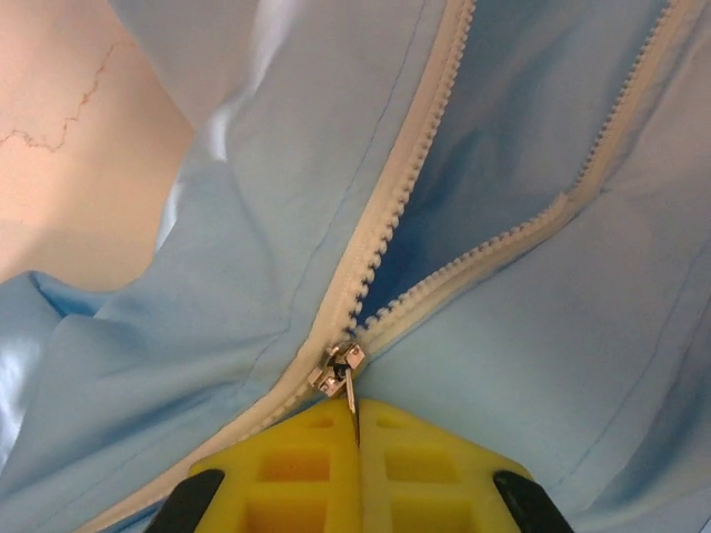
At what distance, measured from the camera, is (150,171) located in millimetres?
272

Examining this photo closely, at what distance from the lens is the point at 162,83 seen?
255 millimetres

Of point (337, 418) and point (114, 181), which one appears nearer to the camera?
point (337, 418)

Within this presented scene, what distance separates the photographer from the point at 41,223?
0.985ft

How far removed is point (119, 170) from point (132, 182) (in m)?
0.01

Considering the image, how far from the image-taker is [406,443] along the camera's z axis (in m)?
0.07

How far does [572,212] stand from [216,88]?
199mm

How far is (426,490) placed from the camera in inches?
2.37

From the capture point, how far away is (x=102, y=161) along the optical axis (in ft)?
0.94

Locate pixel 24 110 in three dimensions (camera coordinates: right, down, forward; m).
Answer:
(-0.239, -0.114, 0.315)

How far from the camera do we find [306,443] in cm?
7.3

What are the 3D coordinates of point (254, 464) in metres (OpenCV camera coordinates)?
(-0.015, 0.030, 0.066)

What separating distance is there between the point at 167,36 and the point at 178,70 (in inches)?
0.93

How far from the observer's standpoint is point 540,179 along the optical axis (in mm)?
174

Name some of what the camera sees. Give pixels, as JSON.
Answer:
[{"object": "slider", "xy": [339, 371]}]

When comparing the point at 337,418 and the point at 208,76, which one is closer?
the point at 337,418

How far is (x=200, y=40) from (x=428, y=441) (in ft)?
0.86

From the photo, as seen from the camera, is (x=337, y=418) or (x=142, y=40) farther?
(x=142, y=40)
